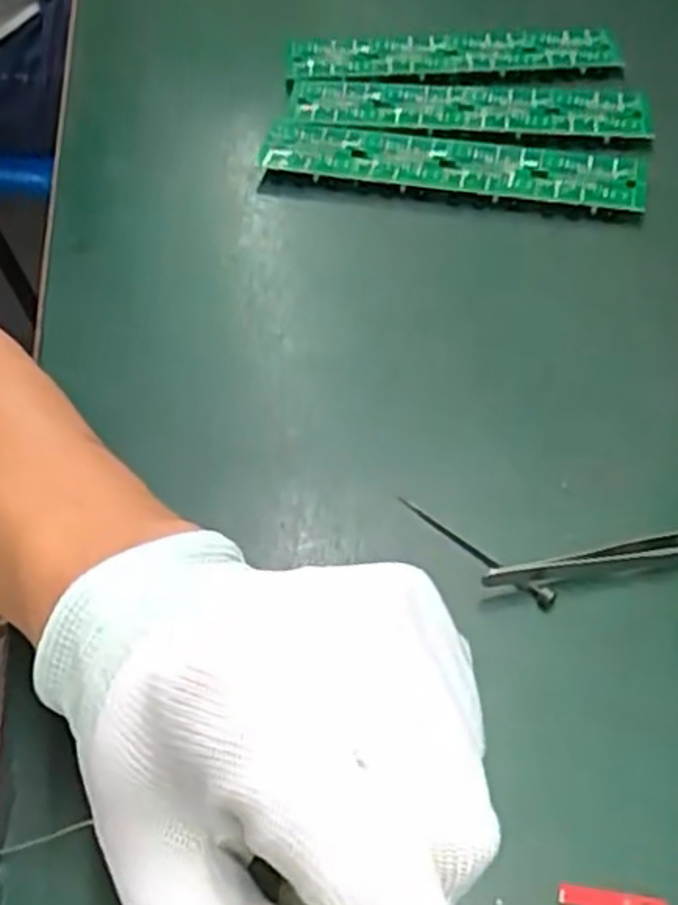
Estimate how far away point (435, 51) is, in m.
0.503
